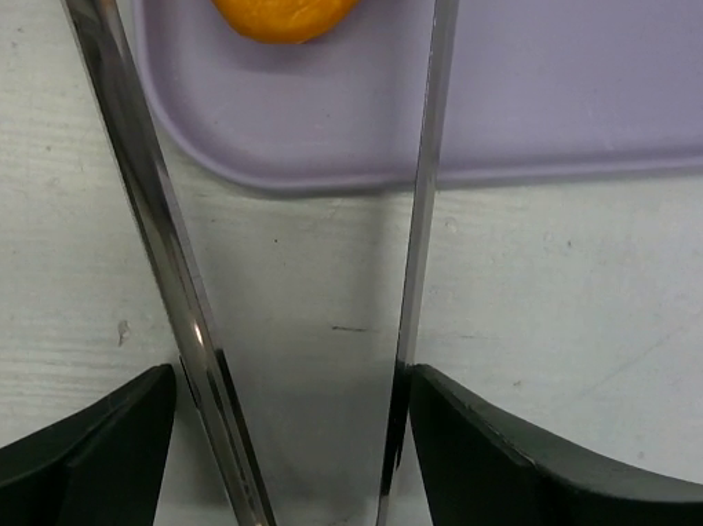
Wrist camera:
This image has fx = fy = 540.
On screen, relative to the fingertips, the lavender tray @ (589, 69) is higher.
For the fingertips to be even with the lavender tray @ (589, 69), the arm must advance 5.8 cm.
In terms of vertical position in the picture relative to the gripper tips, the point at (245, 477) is further down.
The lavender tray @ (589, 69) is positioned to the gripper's right.
